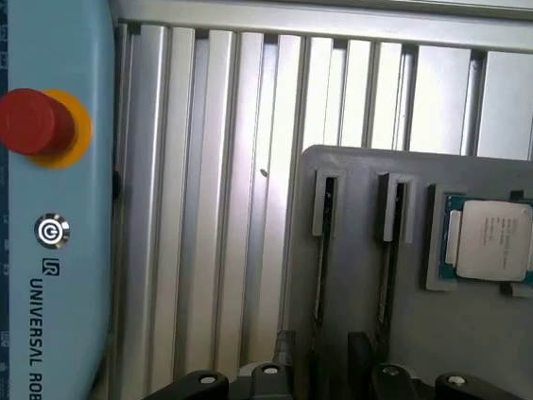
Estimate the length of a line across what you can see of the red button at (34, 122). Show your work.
Real size: about 2.7 cm
Opposite edges: (34, 90), (34, 154)
Size in pixels = 154 - 90 = 64 px
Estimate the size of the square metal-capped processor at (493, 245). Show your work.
Real size: about 4.3 cm
Opposite edges: (490, 280), (499, 201)
Size in pixels = sqrt((499 - 490)^2 + (280 - 201)^2) = 80 px
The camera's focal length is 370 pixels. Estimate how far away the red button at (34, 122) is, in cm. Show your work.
Distance = focal length * real size / size in pixels = 370 * 2.7 / 64 = 15.6 cm
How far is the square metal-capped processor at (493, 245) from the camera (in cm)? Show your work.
Distance = focal length * real size / size in pixels = 370 * 4.3 / 80 = 19.9 cm
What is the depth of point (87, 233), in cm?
18.3
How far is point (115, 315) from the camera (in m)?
0.226
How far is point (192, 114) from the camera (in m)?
0.221
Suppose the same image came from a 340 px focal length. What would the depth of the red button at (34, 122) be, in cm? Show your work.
Distance = focal length * real size / size in pixels = 340 * 2.7 / 64 = 14.3 cm
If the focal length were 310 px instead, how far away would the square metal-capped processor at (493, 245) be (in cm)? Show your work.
Distance = focal length * real size / size in pixels = 310 * 4.3 / 80 = 16.7 cm
